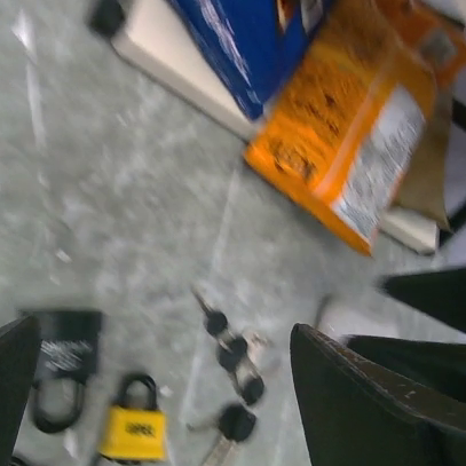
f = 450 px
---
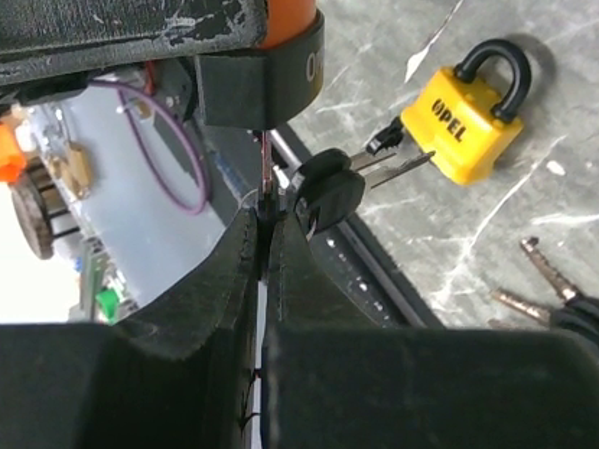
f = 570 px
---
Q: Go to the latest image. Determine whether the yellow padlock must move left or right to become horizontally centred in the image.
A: Left
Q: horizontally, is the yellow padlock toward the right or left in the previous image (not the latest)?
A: Left
